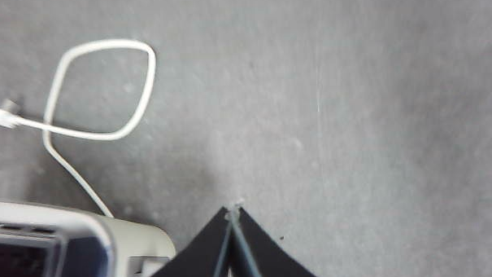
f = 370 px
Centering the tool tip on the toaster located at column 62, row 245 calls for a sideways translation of 6 in left.
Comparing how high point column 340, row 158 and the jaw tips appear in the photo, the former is higher.
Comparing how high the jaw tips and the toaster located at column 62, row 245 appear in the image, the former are higher.
